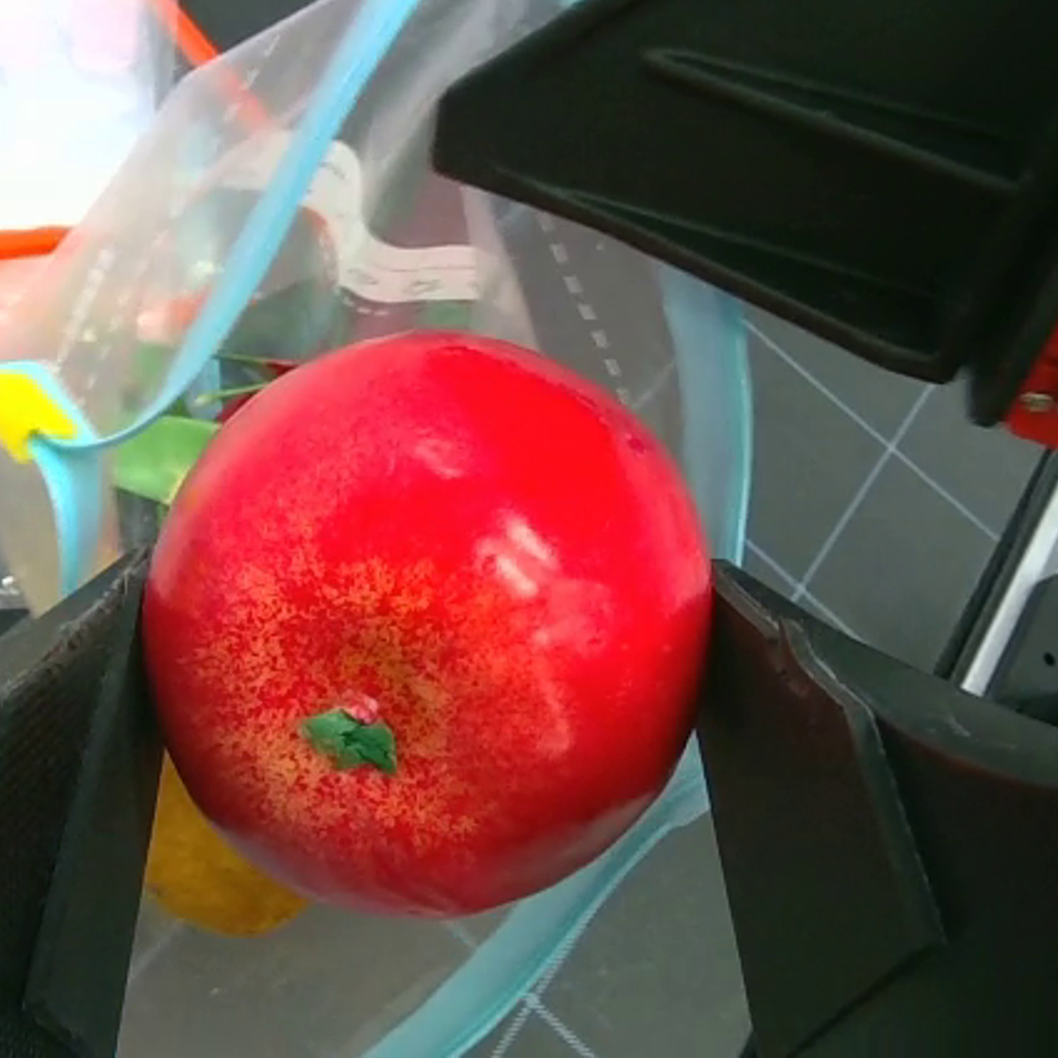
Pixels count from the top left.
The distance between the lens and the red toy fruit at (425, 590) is ten centimetres.
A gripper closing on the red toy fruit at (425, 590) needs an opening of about seven centimetres.
